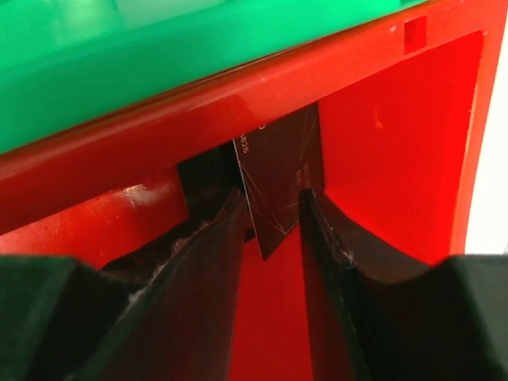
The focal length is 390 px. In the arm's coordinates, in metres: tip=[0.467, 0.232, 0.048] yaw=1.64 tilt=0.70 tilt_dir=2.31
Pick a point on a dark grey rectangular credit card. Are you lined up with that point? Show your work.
Dark grey rectangular credit card: pixel (279, 155)
Where the gripper would land if it went straight down: (262, 182)
Gap right in the picture ≈ 0.009 m
Gap up in the picture ≈ 0.009 m
Picture right, in the arm's axes = (cos(yaw), sin(yaw)) = (cos(1.64), sin(1.64)) = (-0.069, 0.998)
Picture up, in the arm's axes = (-sin(yaw), cos(yaw)) = (-0.998, -0.069)
Move = gap right × picture right + gap up × picture up = 0.009 × (-0.069, 0.998) + 0.009 × (-0.998, -0.069) = (-0.010, 0.008) m
New position = tip + move = (0.467, 0.232) + (-0.010, 0.008) = (0.457, 0.240) m
Length of the move = √((-0.010)² + 0.008²) = 0.013 m
Lined up (within 0.02 m)? 0.013 < 0.02, so yes
